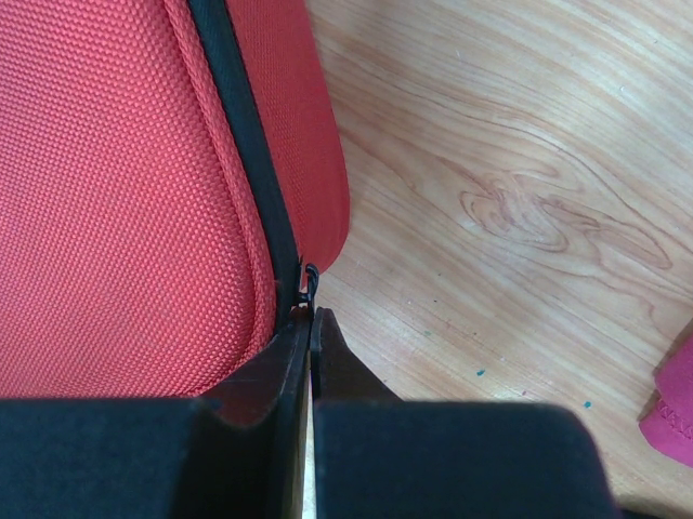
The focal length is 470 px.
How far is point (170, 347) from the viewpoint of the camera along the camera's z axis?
12.2 cm

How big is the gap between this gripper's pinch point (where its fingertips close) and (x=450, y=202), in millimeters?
80

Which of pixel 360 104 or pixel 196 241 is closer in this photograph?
pixel 196 241

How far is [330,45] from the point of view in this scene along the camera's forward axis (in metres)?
0.186

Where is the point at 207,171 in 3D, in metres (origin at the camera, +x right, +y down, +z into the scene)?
(-0.032, -0.020, 0.104)

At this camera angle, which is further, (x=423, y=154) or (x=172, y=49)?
(x=423, y=154)

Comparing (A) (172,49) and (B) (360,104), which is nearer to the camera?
(A) (172,49)

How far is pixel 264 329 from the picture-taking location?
0.117 meters

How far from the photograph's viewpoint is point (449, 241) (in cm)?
19.7

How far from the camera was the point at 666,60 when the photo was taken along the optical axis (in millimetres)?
162

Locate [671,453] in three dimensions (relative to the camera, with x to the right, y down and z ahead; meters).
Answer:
(0.129, 0.077, 0.187)

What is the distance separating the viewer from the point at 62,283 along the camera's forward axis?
0.126 meters

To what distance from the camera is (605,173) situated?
0.577ft

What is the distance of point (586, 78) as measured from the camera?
169 millimetres

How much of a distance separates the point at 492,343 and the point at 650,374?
63mm

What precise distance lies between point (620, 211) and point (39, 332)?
0.203m

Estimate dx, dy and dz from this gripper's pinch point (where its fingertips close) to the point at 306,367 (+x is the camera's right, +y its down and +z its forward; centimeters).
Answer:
(0.2, 0.4, -5.2)

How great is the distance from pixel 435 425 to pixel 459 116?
0.169 metres

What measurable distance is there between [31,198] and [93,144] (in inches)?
1.07

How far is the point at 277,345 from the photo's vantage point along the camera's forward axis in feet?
0.348

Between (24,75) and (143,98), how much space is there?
3.4 centimetres

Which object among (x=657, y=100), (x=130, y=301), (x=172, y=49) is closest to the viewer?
(x=172, y=49)

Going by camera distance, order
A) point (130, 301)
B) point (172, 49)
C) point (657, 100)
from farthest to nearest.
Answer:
point (657, 100), point (130, 301), point (172, 49)

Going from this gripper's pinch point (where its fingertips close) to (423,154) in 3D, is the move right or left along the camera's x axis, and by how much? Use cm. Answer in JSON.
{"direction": "right", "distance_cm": 4.2}

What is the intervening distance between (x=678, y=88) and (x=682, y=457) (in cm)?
14.2

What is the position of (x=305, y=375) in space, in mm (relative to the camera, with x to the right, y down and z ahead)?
(-8, 24, 95)

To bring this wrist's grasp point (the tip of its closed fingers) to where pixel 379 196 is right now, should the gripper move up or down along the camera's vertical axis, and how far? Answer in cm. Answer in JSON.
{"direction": "up", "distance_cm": 4.6}
